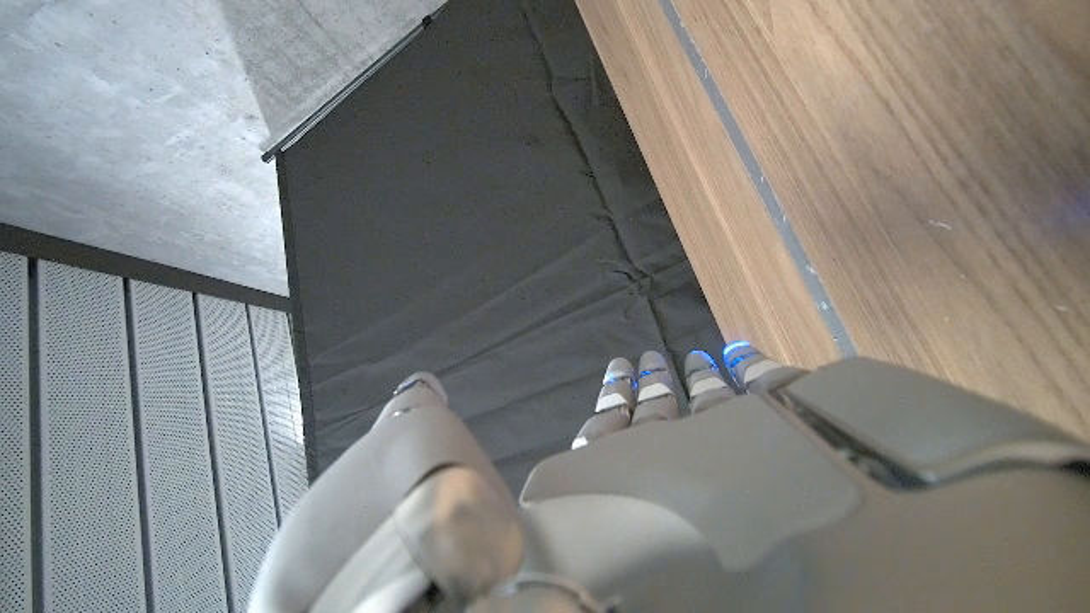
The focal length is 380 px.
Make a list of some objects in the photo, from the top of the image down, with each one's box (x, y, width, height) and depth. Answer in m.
black fabric backdrop: [278, 0, 444, 492], 0.767 m
wooden panel: [579, 0, 257, 366], 0.340 m

